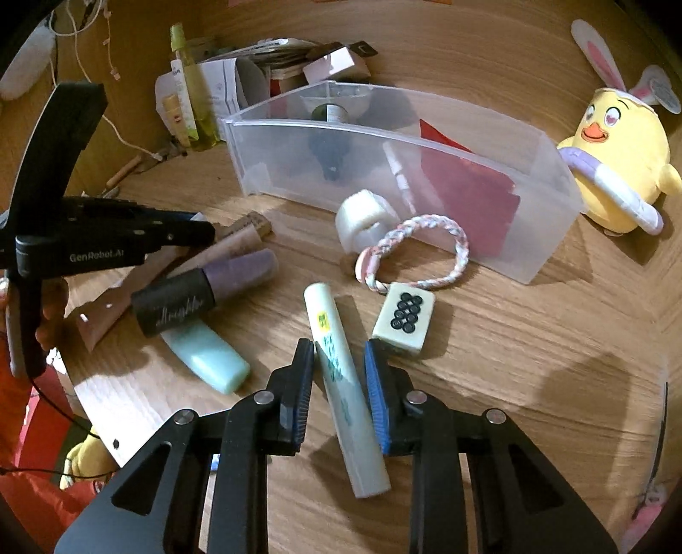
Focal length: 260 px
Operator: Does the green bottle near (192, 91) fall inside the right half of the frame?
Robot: No.
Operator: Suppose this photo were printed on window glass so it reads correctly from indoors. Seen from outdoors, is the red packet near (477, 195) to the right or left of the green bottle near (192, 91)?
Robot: Left.
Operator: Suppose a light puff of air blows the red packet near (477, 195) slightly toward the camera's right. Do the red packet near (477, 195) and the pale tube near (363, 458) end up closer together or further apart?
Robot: Further apart.
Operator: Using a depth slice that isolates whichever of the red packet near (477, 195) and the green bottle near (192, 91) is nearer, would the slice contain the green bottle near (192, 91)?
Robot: No.
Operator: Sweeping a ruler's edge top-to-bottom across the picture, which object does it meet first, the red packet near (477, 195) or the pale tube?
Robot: The red packet.
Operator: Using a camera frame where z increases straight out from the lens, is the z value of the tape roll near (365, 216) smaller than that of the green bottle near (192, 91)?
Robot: Yes.
